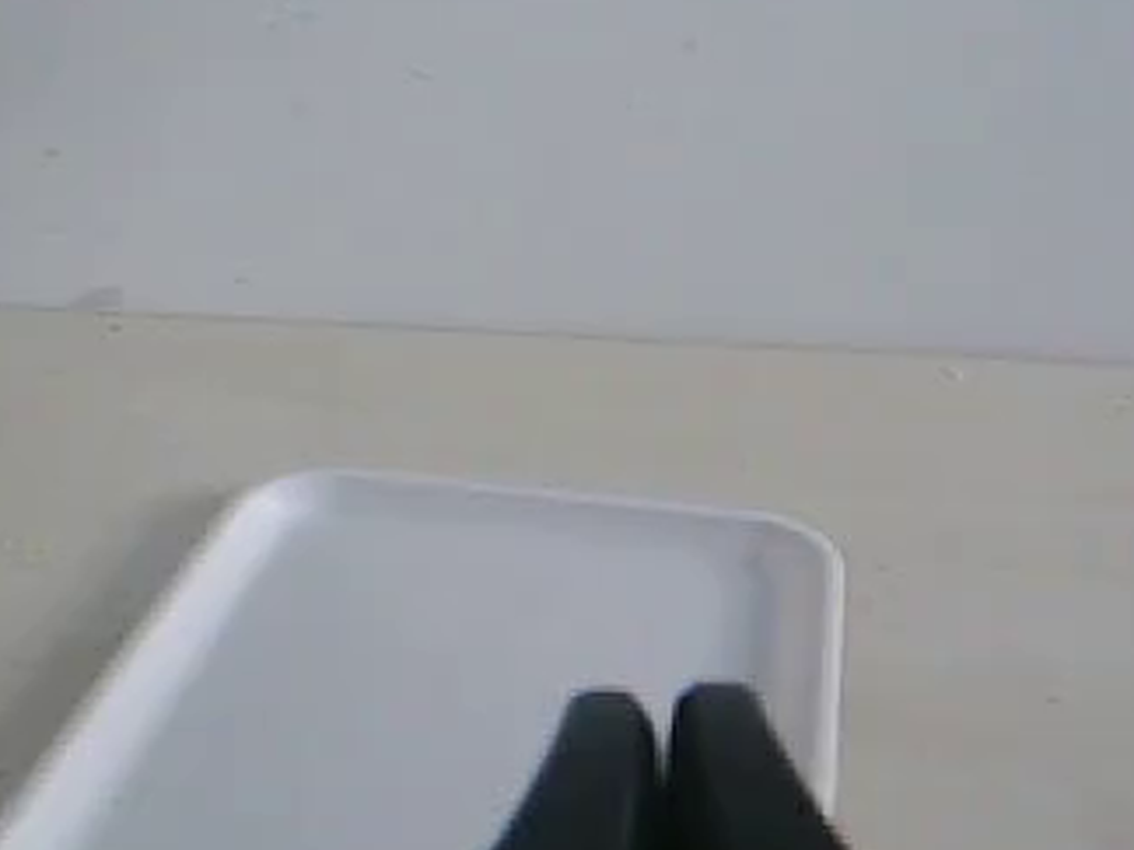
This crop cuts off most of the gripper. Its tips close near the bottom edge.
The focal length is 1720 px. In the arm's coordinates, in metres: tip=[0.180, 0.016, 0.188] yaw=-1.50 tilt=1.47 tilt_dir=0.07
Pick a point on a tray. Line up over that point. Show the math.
Tray: at (316, 809)
Going straight down, the gripper lands: below the image
Error right in the image ≈ -0.081 m
Error up in the image ≈ 0.248 m
Image right, in the arm's axes = (cos(yaw), sin(yaw)) = (cos(-1.50), sin(-1.50)) = (0.071, -0.997)
Image up, in the arm's axes = (-sin(yaw), cos(yaw)) = (0.997, 0.071)
Move = error right × image right + error up × image up = -0.081 × (0.071, -0.997) + 0.248 × (0.997, 0.071) = (0.242, 0.098) m
Goal = tip + move = (0.180, 0.016) + (0.242, 0.098) = (0.422, 0.114) m
Length of the move = √(0.242² + 0.098²) = 0.261 m
Lined up before the move (within 0.02 m)? 0.261 ≥ 0.02, so no
